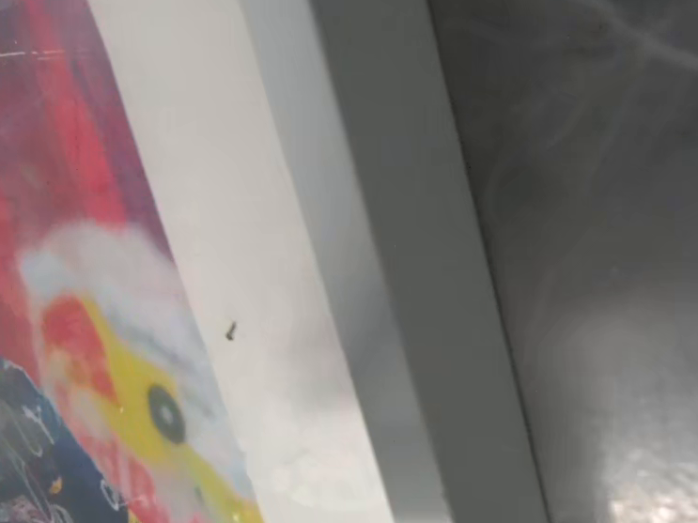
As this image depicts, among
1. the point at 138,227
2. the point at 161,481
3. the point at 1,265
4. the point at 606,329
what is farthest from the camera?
the point at 1,265

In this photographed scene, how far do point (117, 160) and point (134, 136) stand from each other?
0.056ft

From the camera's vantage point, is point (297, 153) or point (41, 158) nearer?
point (297, 153)

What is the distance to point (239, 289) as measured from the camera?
0.389 feet

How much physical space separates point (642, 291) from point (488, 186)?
0.086ft

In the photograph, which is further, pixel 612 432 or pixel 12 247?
pixel 12 247

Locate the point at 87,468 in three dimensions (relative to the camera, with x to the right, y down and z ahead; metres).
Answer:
(-0.079, 0.061, 0.202)

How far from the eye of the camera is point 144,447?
17.3 centimetres

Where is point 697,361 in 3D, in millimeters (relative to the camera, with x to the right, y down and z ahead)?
(48, 13, 80)

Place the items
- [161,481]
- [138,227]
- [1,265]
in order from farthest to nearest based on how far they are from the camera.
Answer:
1. [1,265]
2. [161,481]
3. [138,227]

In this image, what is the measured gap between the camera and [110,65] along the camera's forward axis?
129 mm

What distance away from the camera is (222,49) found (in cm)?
10.3

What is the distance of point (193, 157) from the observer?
11.5 cm

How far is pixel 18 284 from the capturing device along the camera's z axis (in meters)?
0.192

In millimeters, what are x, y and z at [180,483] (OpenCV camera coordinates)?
(-42, 55, 166)

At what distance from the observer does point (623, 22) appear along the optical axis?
0.075 meters

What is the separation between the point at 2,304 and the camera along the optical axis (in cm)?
20.5

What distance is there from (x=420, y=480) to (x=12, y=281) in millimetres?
149

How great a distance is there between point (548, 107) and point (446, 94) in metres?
0.016

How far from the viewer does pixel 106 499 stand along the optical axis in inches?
7.89

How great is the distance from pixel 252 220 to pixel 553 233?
50mm

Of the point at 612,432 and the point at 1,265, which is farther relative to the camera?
the point at 1,265

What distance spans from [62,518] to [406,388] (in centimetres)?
19.0
